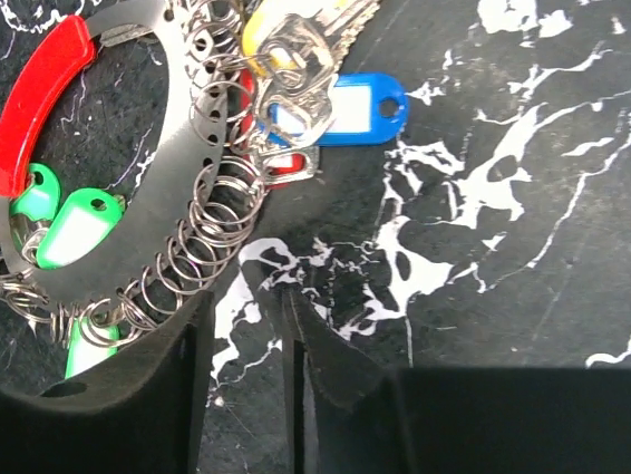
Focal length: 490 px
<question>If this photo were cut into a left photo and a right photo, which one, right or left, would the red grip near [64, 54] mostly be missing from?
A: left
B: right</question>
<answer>B: right</answer>
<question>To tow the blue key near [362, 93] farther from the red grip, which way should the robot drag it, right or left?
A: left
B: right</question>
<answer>B: right</answer>
